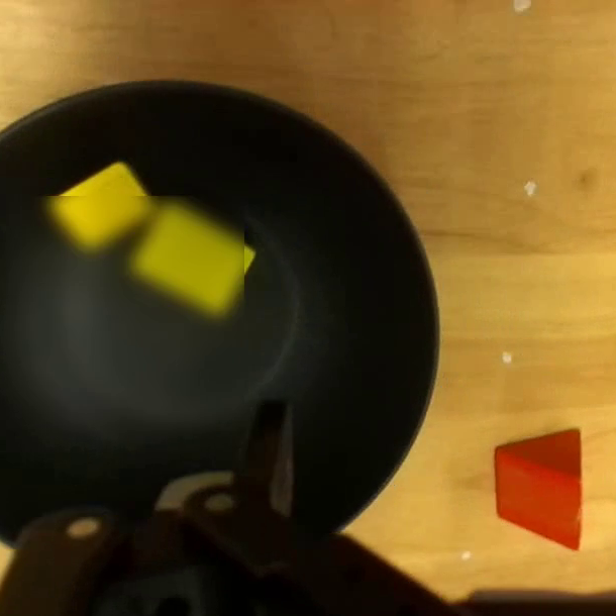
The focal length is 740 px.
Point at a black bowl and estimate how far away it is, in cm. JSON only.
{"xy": [81, 392], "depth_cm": 29.0}
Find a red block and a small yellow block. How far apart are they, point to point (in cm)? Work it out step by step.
Red block: pixel (538, 463), depth ≈ 35.3 cm
Small yellow block: pixel (99, 208), depth ≈ 26.5 cm
Gap across the image ≈ 20.5 cm
Depth gap = 35.3 - 26.5 = 8.8 cm
Straight-line distance = √(gap across the image² + depth gap²) = √(20.5² + 8.8²) = 22.3 cm
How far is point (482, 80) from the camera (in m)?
0.299
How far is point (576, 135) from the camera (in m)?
0.318
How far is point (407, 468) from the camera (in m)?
0.354
